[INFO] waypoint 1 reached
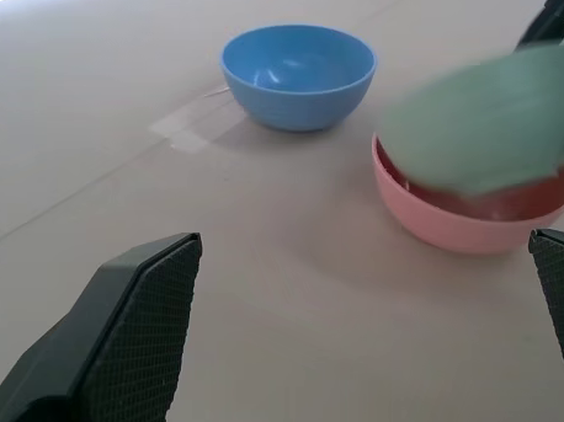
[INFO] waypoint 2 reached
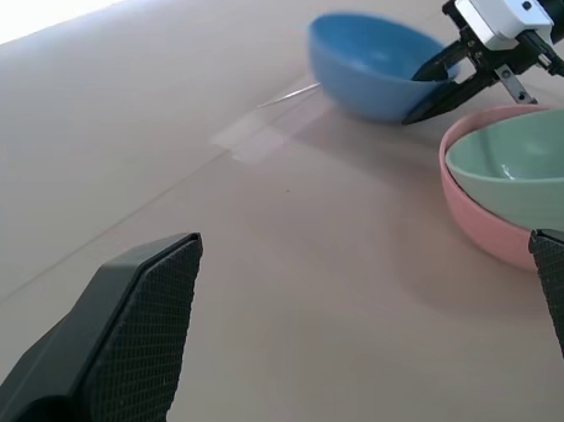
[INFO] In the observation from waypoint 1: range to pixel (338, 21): 58.3 cm
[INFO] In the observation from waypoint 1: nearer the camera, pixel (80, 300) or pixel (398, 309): pixel (80, 300)
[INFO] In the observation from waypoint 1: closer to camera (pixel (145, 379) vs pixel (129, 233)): pixel (145, 379)
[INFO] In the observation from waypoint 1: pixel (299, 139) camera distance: 40.2 cm
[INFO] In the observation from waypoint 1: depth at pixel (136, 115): 43.8 cm
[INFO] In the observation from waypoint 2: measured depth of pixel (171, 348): 8.6 cm
